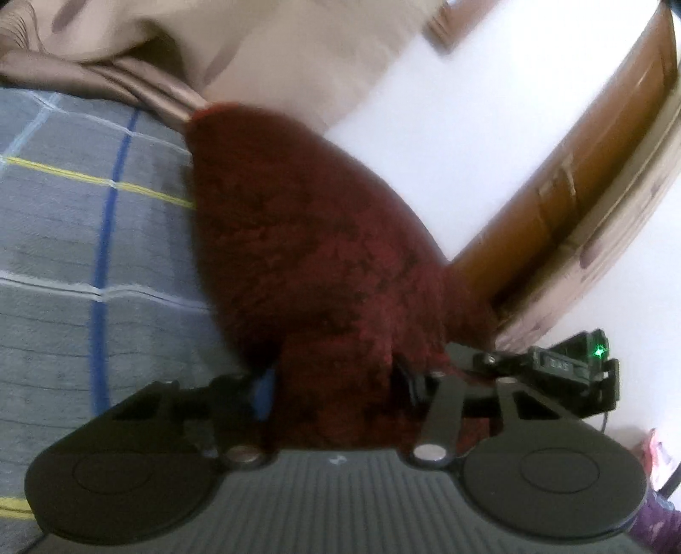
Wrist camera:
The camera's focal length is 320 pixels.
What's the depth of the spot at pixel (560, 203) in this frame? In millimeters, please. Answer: 916
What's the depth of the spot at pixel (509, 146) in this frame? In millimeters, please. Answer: 637
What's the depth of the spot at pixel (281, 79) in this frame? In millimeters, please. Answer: 363
